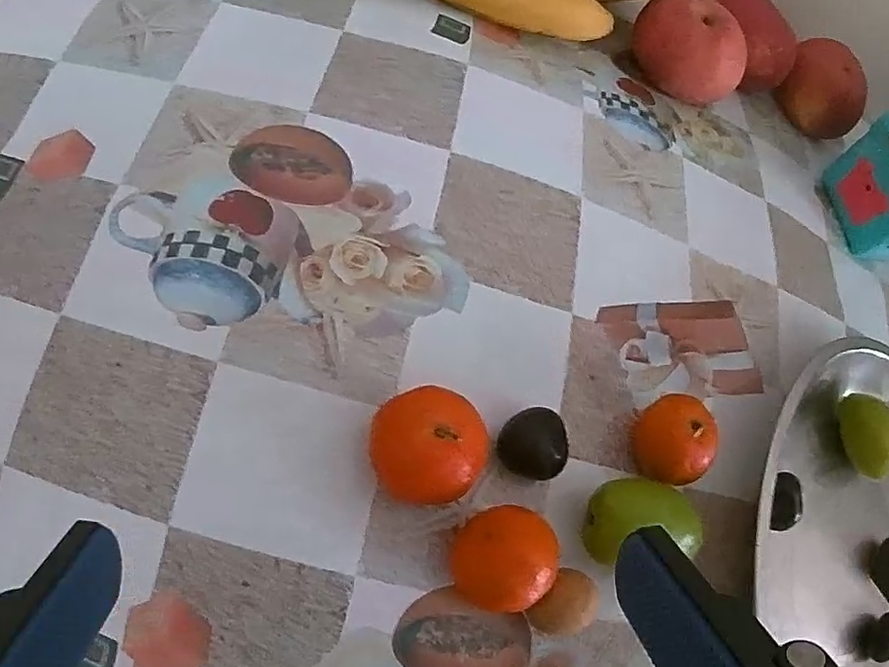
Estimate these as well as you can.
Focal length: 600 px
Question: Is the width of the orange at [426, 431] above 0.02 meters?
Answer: Yes.

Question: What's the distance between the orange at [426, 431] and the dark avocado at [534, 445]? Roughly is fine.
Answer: Roughly 0.05 meters.

